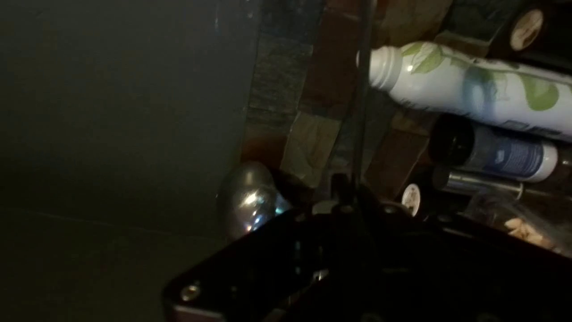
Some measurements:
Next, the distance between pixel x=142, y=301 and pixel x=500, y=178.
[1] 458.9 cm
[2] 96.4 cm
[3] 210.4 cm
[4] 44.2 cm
[4]
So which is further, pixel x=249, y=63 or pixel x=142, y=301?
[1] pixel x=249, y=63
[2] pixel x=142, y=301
[2]
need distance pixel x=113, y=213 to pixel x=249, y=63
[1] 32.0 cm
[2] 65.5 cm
[1]
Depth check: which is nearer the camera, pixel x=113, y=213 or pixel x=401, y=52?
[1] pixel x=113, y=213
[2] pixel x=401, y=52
[2]
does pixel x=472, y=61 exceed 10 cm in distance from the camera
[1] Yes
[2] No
[1]
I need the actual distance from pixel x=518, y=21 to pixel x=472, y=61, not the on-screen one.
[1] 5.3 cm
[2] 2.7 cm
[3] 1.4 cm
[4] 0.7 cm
[1]
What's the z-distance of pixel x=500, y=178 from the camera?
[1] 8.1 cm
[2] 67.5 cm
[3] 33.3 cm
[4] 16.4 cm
[3]
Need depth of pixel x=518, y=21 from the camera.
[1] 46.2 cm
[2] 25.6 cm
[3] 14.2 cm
[2]
